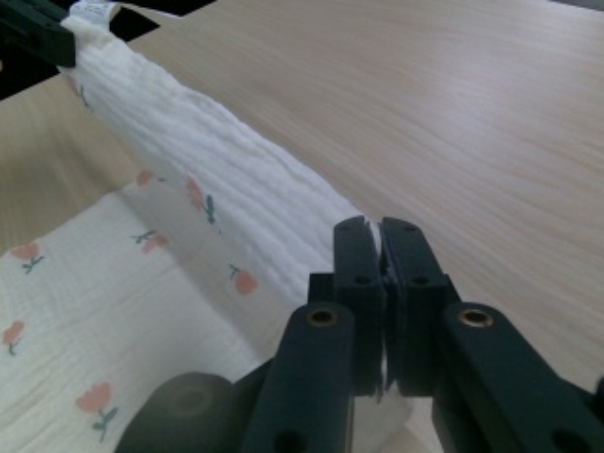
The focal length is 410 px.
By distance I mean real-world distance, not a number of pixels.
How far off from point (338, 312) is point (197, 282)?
20.0cm

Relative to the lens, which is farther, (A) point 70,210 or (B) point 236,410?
(A) point 70,210

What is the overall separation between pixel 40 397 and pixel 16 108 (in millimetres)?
384

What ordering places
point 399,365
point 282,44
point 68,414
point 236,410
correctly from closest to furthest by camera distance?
point 236,410 → point 399,365 → point 68,414 → point 282,44

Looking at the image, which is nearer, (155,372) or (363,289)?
(363,289)

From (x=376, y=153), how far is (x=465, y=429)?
24.8 centimetres

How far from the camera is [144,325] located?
24.1 cm

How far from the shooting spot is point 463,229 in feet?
0.759

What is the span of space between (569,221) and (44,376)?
30.1 centimetres

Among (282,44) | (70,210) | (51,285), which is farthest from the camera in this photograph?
(282,44)

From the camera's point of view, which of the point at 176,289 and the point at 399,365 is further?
the point at 176,289

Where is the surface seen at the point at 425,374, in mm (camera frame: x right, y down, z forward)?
(23, 27, 74)

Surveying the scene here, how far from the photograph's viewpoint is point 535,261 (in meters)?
0.207

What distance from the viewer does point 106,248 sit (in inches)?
11.47

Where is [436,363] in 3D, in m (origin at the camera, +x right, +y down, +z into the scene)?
(0.025, 0.025, 0.073)

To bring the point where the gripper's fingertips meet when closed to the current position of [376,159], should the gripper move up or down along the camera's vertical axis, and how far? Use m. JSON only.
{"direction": "up", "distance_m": 0.054}

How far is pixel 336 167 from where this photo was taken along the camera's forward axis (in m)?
0.292

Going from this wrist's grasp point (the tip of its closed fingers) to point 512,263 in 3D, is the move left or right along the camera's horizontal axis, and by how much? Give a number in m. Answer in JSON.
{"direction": "right", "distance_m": 0.094}

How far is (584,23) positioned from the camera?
0.343 m

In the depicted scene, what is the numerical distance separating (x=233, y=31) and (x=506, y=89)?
33.1cm

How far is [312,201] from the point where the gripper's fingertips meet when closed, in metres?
0.021

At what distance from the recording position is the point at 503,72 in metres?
0.322

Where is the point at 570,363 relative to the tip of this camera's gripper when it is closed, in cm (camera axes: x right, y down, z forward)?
(10.1, 5.4, 6.0)

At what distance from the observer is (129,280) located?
26.7 centimetres

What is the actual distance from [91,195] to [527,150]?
0.325 metres

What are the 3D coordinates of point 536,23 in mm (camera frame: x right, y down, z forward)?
(218, -188, 360)

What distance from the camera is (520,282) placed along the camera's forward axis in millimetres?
202
